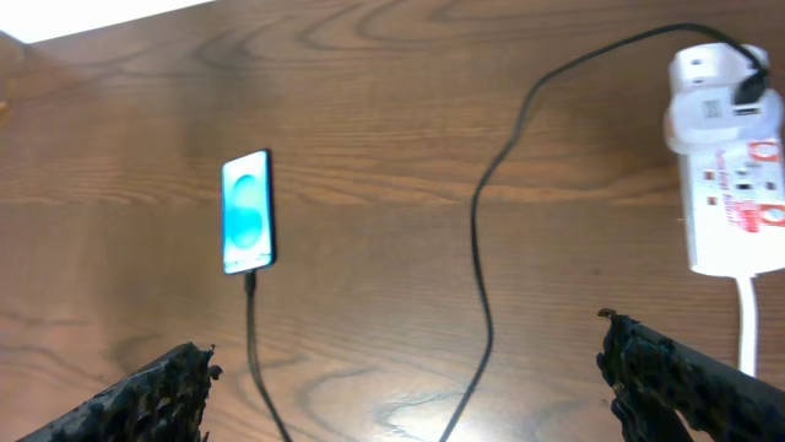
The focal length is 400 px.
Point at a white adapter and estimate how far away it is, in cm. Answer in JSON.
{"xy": [720, 134], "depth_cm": 31.0}
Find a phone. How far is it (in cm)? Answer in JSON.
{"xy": [249, 232], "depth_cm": 50.6}
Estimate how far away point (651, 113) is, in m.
0.382
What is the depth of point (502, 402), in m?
0.368
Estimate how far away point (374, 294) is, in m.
0.437
